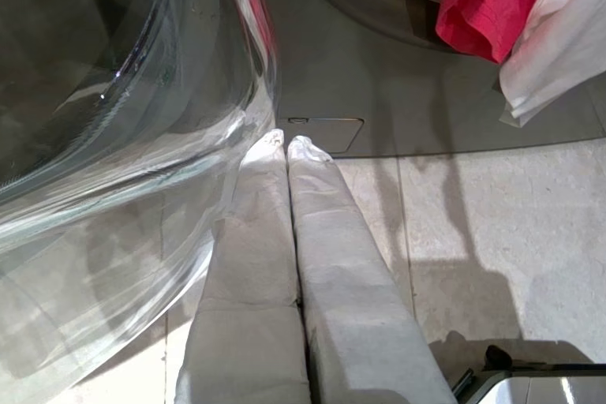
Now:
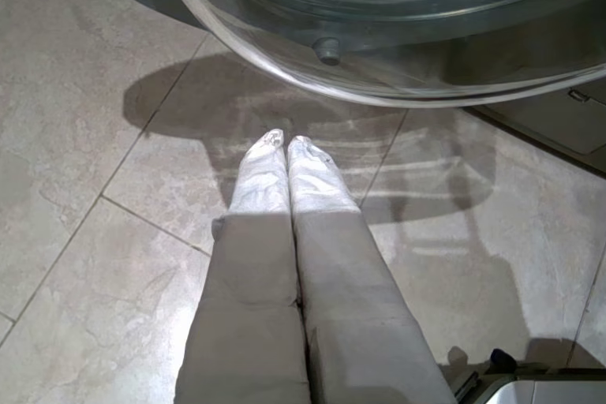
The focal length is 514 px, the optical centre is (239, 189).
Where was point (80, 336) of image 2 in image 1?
out of view
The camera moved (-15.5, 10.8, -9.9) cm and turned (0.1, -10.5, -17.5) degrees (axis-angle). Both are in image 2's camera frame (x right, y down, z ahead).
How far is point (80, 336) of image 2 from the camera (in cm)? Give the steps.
In image 1: out of view, so can't triangulate
Depth ≈ 69.0 cm
